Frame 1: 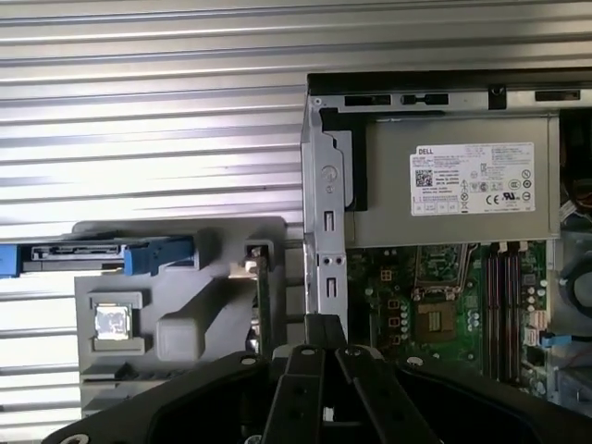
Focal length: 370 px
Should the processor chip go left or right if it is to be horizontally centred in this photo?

right

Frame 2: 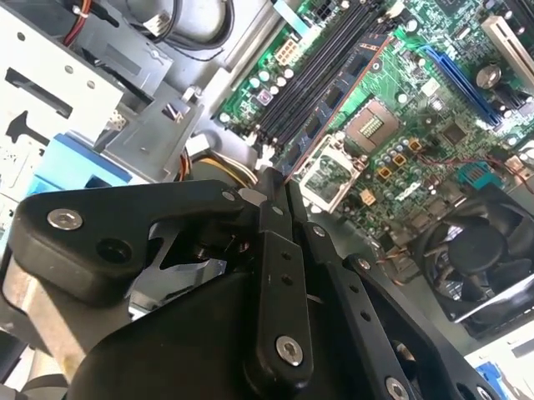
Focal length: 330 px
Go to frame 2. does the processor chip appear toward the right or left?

right

